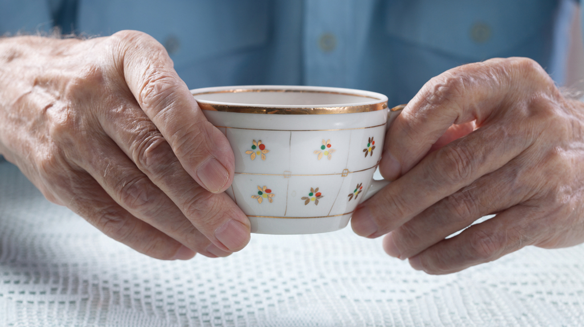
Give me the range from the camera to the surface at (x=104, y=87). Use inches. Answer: 11.1
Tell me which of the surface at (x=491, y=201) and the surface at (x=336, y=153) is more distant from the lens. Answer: surface at (x=491, y=201)
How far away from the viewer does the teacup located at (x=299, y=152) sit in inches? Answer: 10.0
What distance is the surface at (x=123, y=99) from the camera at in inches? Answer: 10.9
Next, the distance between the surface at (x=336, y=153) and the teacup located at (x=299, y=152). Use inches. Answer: 0.7
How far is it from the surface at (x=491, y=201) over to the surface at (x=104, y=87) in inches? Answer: 7.7
